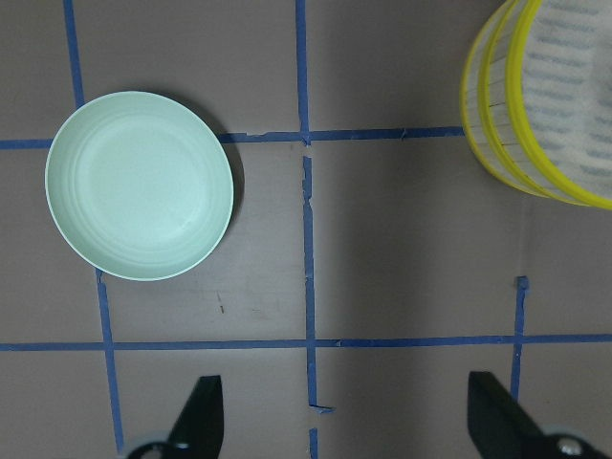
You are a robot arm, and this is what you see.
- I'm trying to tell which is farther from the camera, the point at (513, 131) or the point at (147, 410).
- the point at (147, 410)
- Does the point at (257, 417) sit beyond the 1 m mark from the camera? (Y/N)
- N
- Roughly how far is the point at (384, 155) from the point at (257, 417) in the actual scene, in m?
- approx. 0.350 m
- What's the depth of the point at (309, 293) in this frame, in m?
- approx. 0.514 m
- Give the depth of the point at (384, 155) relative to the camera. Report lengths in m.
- approx. 0.482 m
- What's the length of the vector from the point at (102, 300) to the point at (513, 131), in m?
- approx. 0.469 m
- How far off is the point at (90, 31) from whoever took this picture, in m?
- approx. 0.464 m
